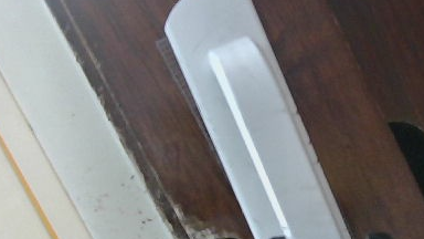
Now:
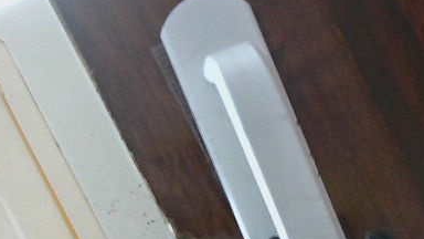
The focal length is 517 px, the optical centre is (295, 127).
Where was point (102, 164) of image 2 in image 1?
[86, 151]
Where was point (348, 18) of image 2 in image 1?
out of view
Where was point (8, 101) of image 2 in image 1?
out of view
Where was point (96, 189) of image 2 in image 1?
[80, 182]
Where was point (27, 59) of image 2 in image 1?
out of view
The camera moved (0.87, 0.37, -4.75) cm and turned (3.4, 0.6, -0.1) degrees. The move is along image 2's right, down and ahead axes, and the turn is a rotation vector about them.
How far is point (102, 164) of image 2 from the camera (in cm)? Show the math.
Same point in image 1: (86, 151)
Lens distortion: small
Without the rotation = (86, 151) rotated by (-3.4, -0.6, 0.1) degrees = (79, 182)
Parallax in x = 79 - 102 = -23 px
Pixels from centre = 79 - 295 = -216 px
Depth = (focal length * move right - pixels from centre * move ahead) / parallax = (517 * 0.87 - (-216) * (-4.75)) / (-23) = (449.79 - 1026) / (-23) = -576.21 / (-23) = 25.1 cm
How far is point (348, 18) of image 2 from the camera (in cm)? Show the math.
Same point in image 1: out of view, so can't triangulate
Estimated depth ~ 26.8 cm
